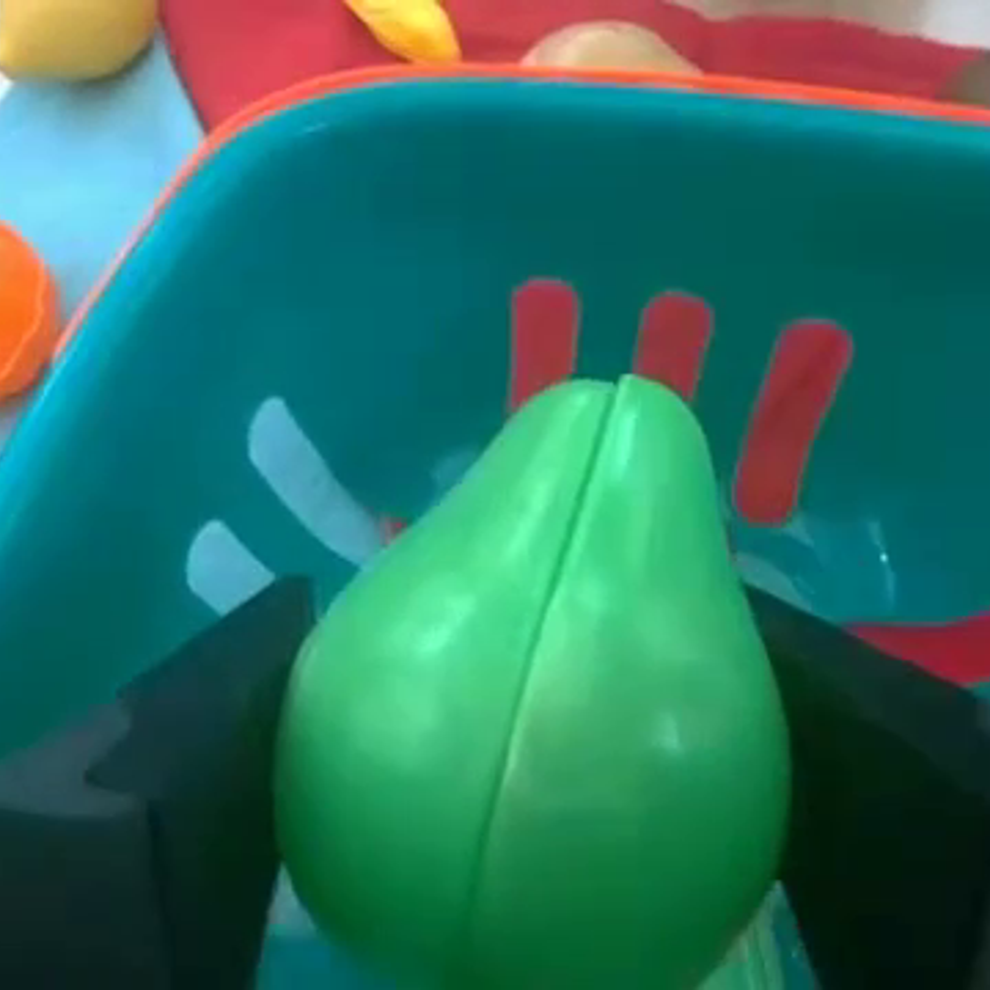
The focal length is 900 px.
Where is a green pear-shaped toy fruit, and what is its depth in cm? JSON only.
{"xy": [543, 699], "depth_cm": 7.5}
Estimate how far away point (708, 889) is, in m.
0.076
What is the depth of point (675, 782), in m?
0.075
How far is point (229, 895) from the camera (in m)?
0.081
